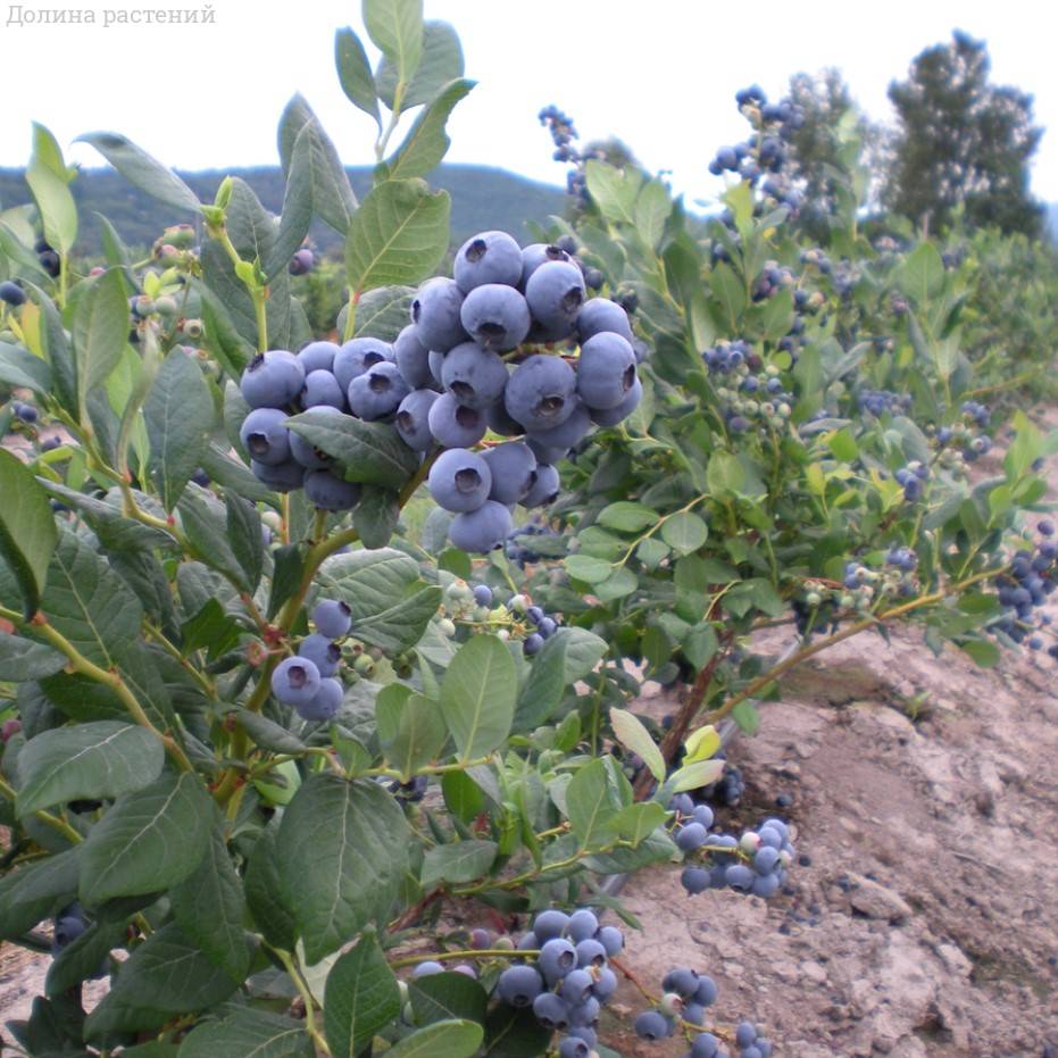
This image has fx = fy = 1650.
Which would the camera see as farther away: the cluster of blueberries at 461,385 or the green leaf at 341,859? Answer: green leaf
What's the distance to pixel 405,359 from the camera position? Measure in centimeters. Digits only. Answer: 39.6
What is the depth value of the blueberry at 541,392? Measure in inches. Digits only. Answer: 14.7
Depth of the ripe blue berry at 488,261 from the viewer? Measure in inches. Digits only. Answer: 14.7
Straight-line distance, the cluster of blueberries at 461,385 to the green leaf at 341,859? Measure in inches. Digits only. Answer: 5.4
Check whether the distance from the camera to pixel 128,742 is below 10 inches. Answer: No.
